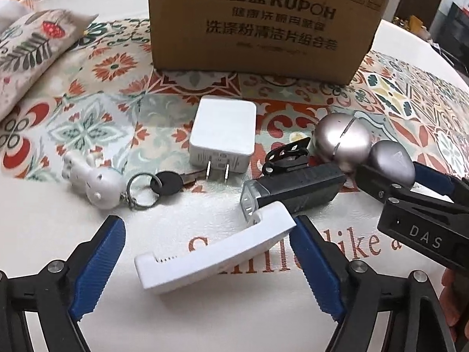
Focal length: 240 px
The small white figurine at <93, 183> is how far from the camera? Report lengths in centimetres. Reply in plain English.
The small white figurine at <93, 183> is at a depth of 13.1 cm.
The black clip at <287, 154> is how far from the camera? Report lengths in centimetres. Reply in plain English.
The black clip at <287, 154> is at a depth of 16.5 cm.
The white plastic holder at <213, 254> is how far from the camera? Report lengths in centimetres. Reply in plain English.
The white plastic holder at <213, 254> is at a depth of 9.8 cm.
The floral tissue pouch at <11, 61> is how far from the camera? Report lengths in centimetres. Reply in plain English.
The floral tissue pouch at <11, 61> is at a depth of 17.5 cm.
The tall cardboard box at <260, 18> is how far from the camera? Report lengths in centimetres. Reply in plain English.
The tall cardboard box at <260, 18> is at a depth of 18.4 cm.
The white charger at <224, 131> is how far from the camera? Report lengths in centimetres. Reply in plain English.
The white charger at <224, 131> is at a depth of 16.2 cm.
